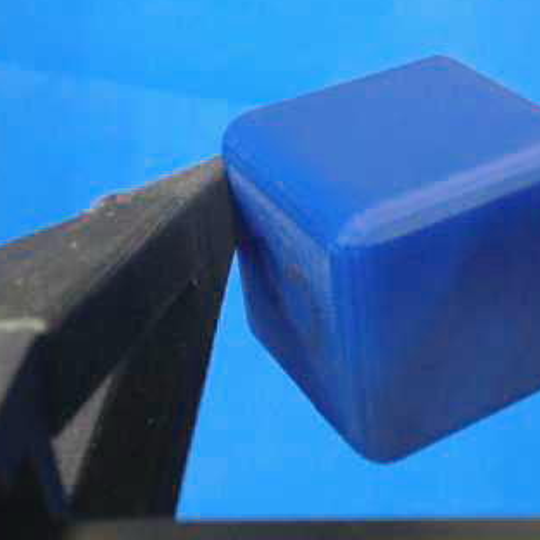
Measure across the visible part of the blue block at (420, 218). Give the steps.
Physical size ≈ 4.9 cm
Edge pixels: (378, 72), (479, 420)
Size in pixels = √((479 - 378)² + (420 - 72)²) = 362 px
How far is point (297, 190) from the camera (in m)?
0.131
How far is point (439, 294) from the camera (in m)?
0.131
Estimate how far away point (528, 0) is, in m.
0.640
